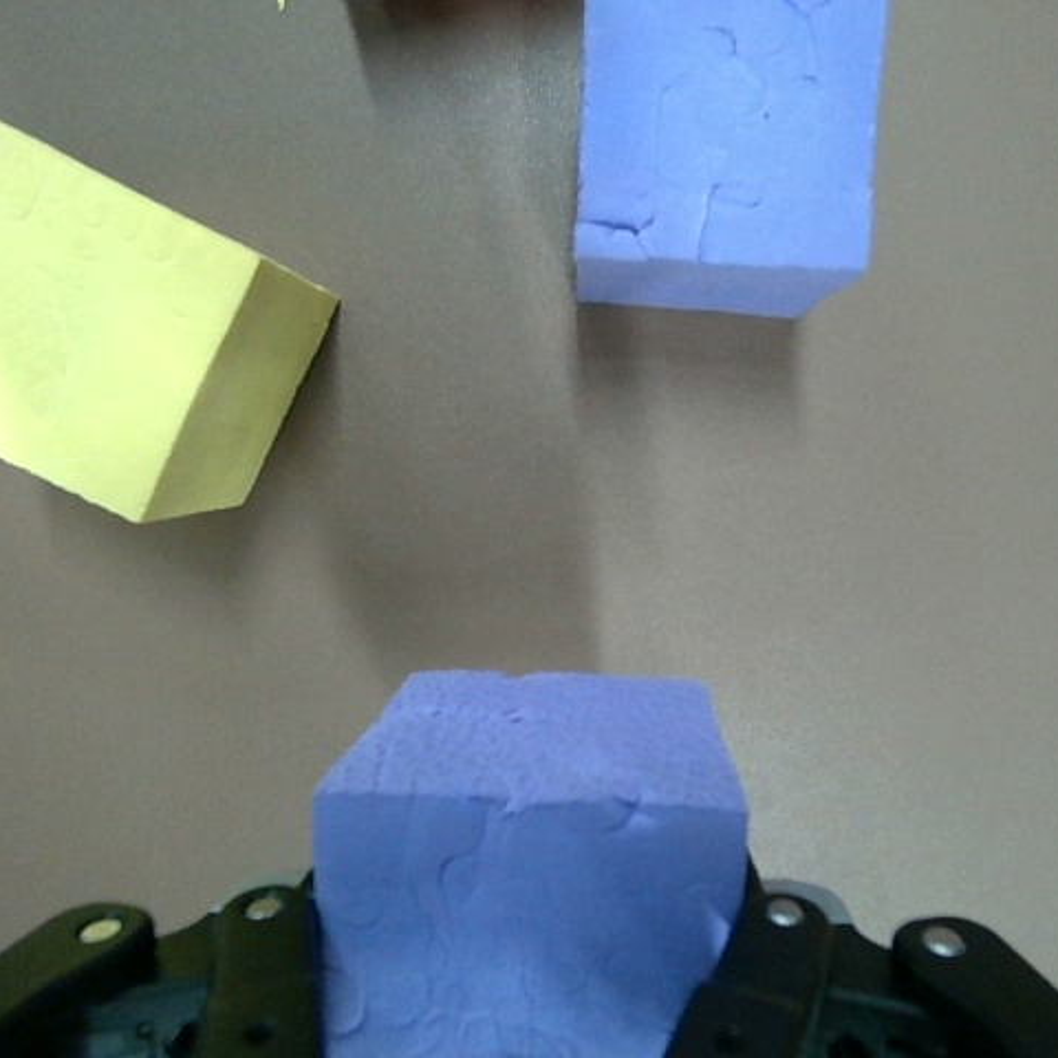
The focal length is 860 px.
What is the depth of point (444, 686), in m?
0.150
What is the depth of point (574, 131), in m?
0.232
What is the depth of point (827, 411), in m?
0.242
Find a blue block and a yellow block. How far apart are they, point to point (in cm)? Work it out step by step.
Blue block: pixel (730, 109), depth ≈ 17.6 cm
Yellow block: pixel (102, 342), depth ≈ 17.6 cm
Offset in the image plane ≈ 13.9 cm
Depth offset = 17.6 - 17.6 = 0.0 cm
Straight-line distance = √(offset in the image plane² + depth offset²) = √(13.9² + 0.0²) = 13.9 cm
